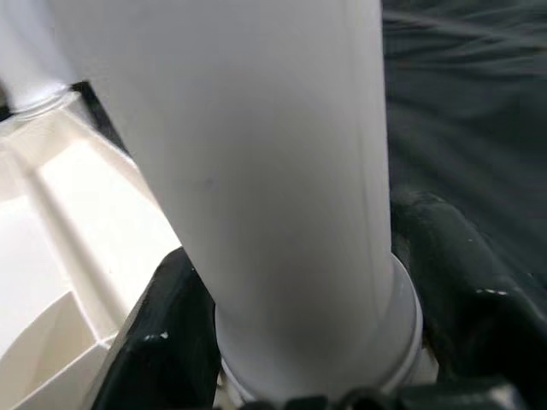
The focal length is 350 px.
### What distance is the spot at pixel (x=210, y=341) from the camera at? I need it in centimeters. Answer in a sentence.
The camera is 7 centimetres from the spot at pixel (x=210, y=341).

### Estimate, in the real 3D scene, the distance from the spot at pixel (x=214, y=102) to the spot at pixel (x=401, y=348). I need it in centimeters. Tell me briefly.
About 5 centimetres, straight-line.

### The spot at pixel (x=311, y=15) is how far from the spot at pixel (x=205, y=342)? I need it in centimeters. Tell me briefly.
Estimated: 6 centimetres.

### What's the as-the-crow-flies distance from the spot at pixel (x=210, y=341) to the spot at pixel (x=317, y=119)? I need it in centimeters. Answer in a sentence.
It's about 5 centimetres.

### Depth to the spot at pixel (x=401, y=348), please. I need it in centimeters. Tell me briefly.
Looks like 6 centimetres.

